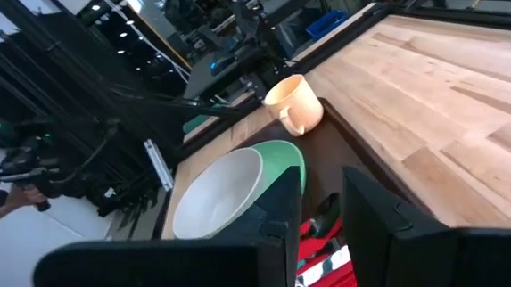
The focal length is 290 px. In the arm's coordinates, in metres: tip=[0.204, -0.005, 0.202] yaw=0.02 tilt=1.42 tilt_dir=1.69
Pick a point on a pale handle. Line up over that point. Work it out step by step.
Pale handle: at (294, 130)
Where the gripper would land: below the picture
Offset right in the picture ≈ -0.113 m
Offset up in the picture ≈ 0.350 m
Picture right, in the arm's axes = (cos(yaw), sin(yaw)) = (cos(0.02), sin(0.02)) = (1.000, 0.020)
Picture up, in the arm's axes = (-sin(yaw), cos(yaw)) = (-0.020, 1.000)
Move = offset right × picture right + offset up × picture up = -0.113 × (1.000, 0.020) + 0.350 × (-0.020, 1.000) = (-0.120, 0.348) m
Goal = tip + move = (0.204, -0.005) + (-0.120, 0.348) = (0.084, 0.343) m
Distance to move = √((-0.120)² + 0.348²) = 0.368 m
Already lined up (within 0.02 m)? 0.368 ≥ 0.02, so no
